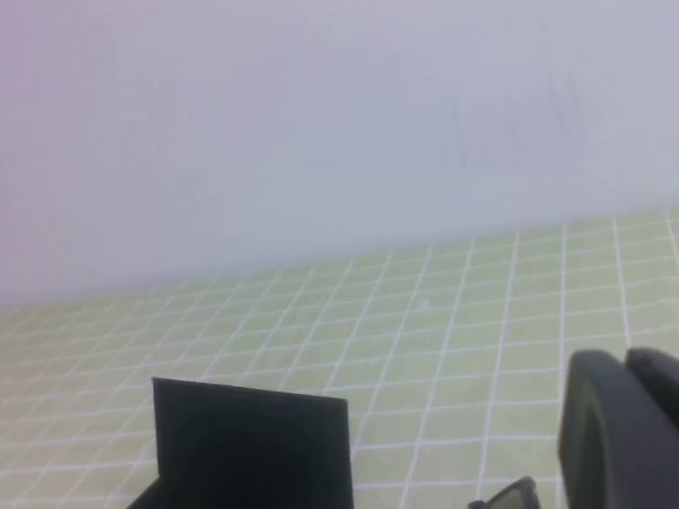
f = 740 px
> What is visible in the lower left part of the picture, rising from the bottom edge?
It is a dark, flat-faced object with a roughly rectangular shape.
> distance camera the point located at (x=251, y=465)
It's 45.8 cm away.
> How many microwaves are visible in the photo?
None are visible.
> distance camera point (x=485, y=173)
I'd estimate 75.6 cm.
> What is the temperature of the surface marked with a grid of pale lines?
The photo cannot show that.
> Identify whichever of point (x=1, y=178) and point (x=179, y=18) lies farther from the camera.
Point (x=1, y=178) lies farther out.
